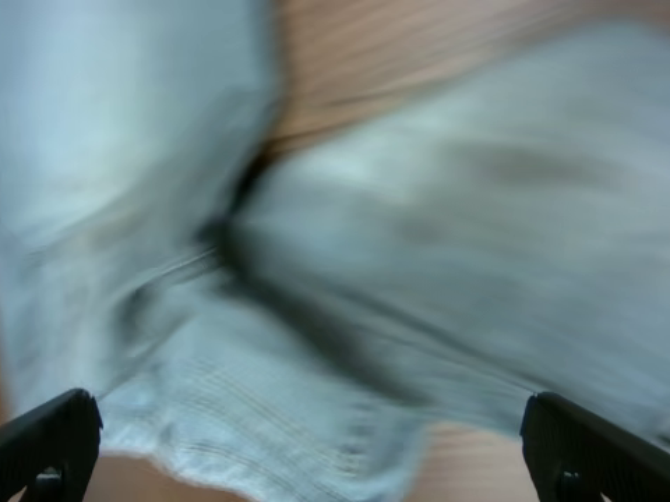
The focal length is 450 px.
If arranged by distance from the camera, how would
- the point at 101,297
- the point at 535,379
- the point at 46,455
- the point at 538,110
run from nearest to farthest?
the point at 46,455 → the point at 538,110 → the point at 535,379 → the point at 101,297

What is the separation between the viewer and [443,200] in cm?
24.3

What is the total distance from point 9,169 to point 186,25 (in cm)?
19.5

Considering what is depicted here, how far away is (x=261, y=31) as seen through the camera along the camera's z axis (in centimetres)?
24.3

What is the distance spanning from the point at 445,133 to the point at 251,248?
136 millimetres

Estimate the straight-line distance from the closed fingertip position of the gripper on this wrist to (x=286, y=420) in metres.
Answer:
0.242

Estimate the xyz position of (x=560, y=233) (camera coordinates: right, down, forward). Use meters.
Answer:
(0.112, -0.009, 0.231)

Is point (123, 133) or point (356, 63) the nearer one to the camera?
point (356, 63)

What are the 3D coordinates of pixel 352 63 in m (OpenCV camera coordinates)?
(0.009, -0.097, 0.235)

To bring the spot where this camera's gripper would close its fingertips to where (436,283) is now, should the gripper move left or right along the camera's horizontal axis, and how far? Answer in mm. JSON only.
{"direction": "right", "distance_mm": 62}

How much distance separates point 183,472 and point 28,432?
1.121 ft

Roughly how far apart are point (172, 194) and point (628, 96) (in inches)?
10.03

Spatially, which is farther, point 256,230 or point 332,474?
point 332,474

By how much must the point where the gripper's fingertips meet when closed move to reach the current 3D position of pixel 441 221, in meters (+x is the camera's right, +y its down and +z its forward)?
(0.062, -0.051, 0.152)

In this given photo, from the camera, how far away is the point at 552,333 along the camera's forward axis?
0.813 feet

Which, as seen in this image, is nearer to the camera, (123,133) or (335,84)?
(335,84)

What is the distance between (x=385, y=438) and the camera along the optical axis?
0.296m

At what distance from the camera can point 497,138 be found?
226mm

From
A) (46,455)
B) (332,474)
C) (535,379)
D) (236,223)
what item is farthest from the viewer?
(332,474)

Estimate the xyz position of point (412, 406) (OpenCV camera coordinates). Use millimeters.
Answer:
(48, 98, 288)

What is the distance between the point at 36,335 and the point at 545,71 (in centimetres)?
42.8

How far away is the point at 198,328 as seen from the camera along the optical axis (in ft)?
1.044

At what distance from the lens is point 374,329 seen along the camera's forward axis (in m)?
0.280

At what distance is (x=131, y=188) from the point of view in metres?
0.303

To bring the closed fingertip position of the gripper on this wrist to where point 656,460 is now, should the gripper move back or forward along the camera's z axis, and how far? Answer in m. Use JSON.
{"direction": "back", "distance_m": 0.029}

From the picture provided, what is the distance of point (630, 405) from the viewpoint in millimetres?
247

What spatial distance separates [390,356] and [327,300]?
0.052 metres
